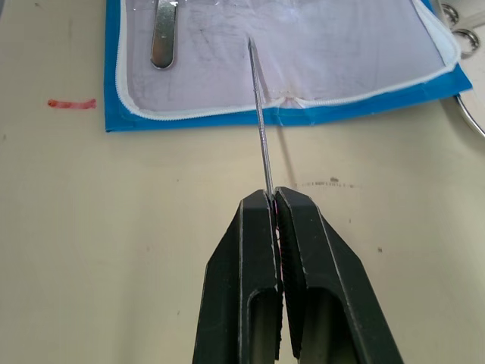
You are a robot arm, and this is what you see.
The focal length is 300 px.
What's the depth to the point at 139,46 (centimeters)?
about 15.8 cm
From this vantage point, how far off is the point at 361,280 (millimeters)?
about 61 mm
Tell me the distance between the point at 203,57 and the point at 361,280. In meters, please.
about 0.140 m
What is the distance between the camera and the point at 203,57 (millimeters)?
about 161 mm
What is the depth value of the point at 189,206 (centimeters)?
about 13.9 cm
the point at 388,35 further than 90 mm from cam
yes
